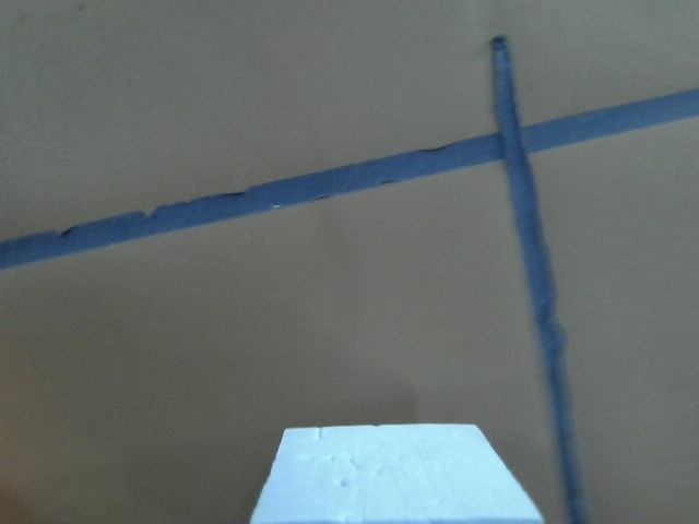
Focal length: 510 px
What depth does the camera see point 637,393 at? Don't use digits. Answer: Nineteen centimetres.
What's the z-distance of point 223,143 from the camera? Don't use digits. Answer: Nineteen centimetres.
Depth of point 286,155 from the viewer? Don't use digits. Answer: Nineteen centimetres.
From where this photo was taken, how far away is point 496,265? Don't use digits. Answer: Nineteen centimetres.
